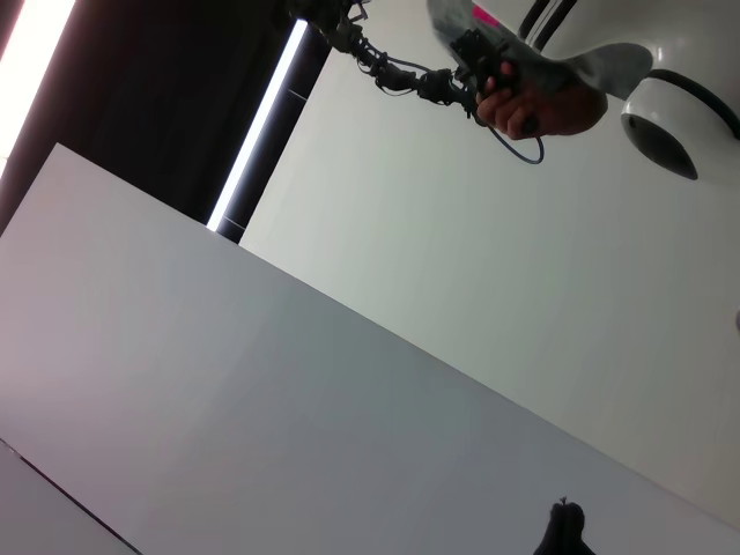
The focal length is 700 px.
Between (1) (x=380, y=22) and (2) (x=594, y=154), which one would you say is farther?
(1) (x=380, y=22)

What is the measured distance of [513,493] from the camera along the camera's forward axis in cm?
73.5

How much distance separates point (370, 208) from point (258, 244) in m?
0.423

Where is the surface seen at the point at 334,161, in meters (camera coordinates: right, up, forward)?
(-0.086, 0.372, 2.194)

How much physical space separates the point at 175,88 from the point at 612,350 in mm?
2075

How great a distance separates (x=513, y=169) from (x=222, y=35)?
1650 mm

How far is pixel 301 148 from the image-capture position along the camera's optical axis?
2283 mm

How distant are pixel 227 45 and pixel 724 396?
237.8 centimetres

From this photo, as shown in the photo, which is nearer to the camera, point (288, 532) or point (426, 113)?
point (288, 532)

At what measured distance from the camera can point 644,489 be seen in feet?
2.277

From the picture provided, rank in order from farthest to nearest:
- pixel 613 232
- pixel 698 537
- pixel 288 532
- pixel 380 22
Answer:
pixel 380 22 → pixel 613 232 → pixel 288 532 → pixel 698 537

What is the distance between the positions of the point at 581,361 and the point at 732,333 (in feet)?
1.220

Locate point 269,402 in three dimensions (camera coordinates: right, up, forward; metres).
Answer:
(-0.108, -0.144, 0.827)

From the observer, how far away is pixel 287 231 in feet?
7.329

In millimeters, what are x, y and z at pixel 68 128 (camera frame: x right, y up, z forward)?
(-1118, 578, 2710)

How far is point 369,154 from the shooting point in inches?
84.43

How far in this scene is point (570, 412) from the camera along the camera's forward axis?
6.233 feet

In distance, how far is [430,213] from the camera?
204.8 cm

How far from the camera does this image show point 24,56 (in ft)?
7.571

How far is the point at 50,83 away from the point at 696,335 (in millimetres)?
2300

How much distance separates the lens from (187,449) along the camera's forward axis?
33.49 inches

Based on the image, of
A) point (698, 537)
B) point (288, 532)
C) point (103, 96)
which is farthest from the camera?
point (103, 96)

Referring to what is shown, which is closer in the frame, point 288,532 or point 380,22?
point 288,532
